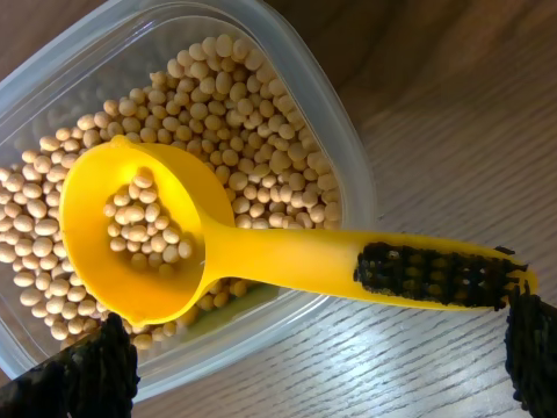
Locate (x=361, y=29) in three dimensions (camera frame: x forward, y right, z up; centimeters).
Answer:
(16.7, 3.8, 8.1)

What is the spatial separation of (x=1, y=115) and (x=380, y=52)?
15.1 cm

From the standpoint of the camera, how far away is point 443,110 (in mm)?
166

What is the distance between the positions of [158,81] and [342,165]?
0.270ft

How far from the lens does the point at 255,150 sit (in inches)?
5.80

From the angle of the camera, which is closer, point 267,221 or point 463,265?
point 463,265

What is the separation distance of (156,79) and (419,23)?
0.114m

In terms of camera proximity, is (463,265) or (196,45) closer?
(463,265)

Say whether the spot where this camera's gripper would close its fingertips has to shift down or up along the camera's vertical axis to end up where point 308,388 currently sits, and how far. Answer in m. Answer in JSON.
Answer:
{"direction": "down", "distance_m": 0.068}

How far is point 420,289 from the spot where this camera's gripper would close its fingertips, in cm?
3.9

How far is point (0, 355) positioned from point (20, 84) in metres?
0.106

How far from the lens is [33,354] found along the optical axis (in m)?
0.162

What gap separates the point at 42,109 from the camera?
0.142 meters

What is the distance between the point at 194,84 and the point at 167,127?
0.79 inches

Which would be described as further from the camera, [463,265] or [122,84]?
[122,84]

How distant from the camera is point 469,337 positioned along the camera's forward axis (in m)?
0.185

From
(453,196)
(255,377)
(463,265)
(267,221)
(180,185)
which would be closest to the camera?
(463,265)

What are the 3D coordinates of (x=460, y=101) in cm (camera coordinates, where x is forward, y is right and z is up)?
(16.3, 8.2, 4.8)

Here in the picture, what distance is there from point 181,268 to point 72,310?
2.08 inches

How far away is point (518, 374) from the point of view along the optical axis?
0.085 metres

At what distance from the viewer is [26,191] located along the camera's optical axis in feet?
0.525

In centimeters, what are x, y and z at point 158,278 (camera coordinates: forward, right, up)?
(15.7, -4.8, -2.8)

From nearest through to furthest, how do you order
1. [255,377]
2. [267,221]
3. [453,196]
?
[267,221]
[453,196]
[255,377]

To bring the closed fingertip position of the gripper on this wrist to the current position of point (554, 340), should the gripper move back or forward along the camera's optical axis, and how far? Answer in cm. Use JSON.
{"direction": "back", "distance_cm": 2.3}

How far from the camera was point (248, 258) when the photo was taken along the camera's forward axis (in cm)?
12.3

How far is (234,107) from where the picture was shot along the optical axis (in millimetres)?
145

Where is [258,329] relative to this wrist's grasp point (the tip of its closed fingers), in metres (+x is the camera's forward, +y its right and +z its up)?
(0.038, -0.014, -0.008)
